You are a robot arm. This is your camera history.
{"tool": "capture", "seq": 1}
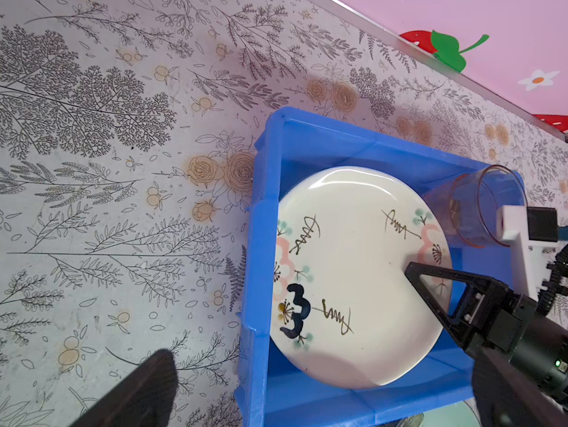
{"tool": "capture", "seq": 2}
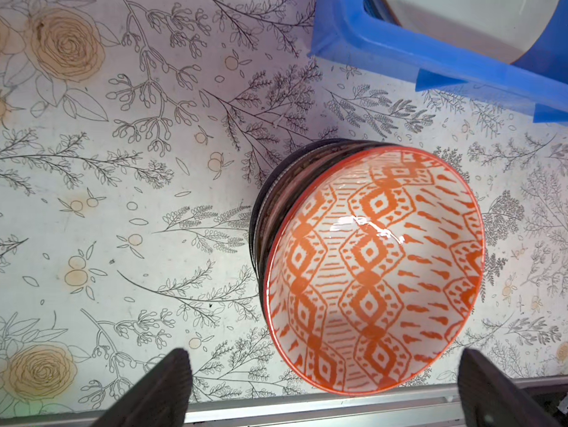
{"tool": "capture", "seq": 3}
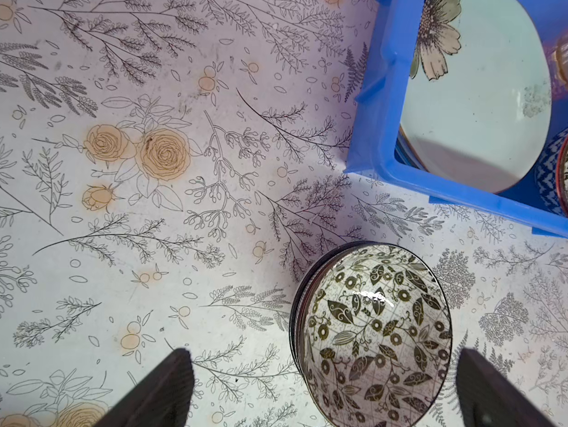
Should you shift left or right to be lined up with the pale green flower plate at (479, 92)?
Right.

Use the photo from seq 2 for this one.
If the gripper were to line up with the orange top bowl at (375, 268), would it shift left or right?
Right.

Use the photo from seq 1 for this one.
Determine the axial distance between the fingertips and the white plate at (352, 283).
Approx. 18.2 cm.

